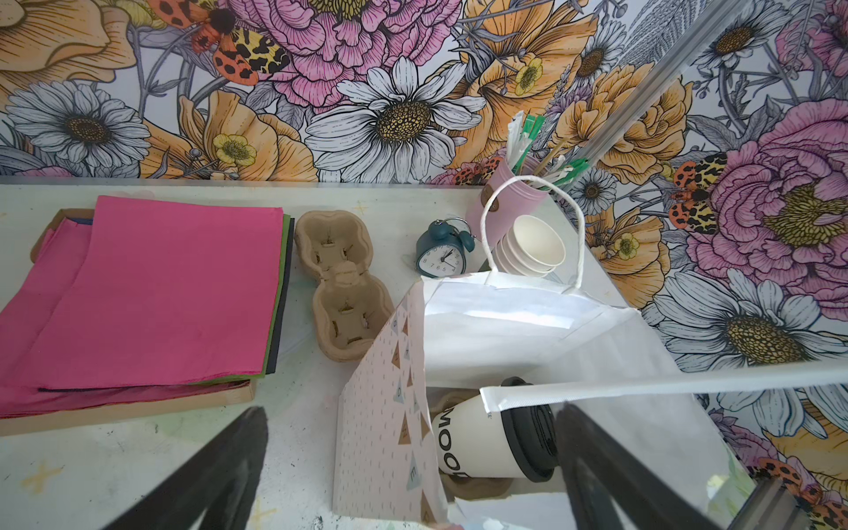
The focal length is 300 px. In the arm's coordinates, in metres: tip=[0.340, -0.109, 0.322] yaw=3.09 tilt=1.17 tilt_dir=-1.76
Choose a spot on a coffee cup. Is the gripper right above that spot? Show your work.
Coffee cup: pixel (490, 444)
Spot straight below the gripper: (315, 490)
Offset right in the picture ~ 0.145 m
Offset up in the picture ~ 0.029 m
Picture right, in the arm's axes = (cos(yaw), sin(yaw)) = (cos(3.09), sin(3.09)) = (-0.999, 0.052)
Picture up, in the arm's axes = (-sin(yaw), cos(yaw)) = (-0.052, -0.999)
Move = offset right * picture right + offset up * picture up = 0.145 * (-0.999, 0.052) + 0.029 * (-0.052, -0.999) = (-0.146, -0.021) m
Goal = tip + move = (0.340, -0.109) + (-0.146, -0.021) = (0.194, -0.130) m
Distance to move = sqrt((-0.146)**2 + (-0.021)**2) = 0.148 m
Lined up (within 0.02 m)? 0.148 >= 0.02, so no
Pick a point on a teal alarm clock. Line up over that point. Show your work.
Teal alarm clock: pixel (443, 244)
Spot straight below the gripper: (315, 490)
Offset right in the picture ~ 0.133 m
Offset up in the picture ~ 0.297 m
Picture right, in the arm's axes = (cos(yaw), sin(yaw)) = (cos(3.09), sin(3.09)) = (-0.999, 0.052)
Picture up, in the arm's axes = (-sin(yaw), cos(yaw)) = (-0.052, -0.999)
Move = offset right * picture right + offset up * picture up = 0.133 * (-0.999, 0.052) + 0.297 * (-0.052, -0.999) = (-0.148, -0.290) m
Goal = tip + move = (0.340, -0.109) + (-0.148, -0.290) = (0.192, -0.399) m
Distance to move = sqrt((-0.148)**2 + (-0.290)**2) = 0.326 m
Lined up to begin with (within 0.02 m)? 0.326 >= 0.02, so no
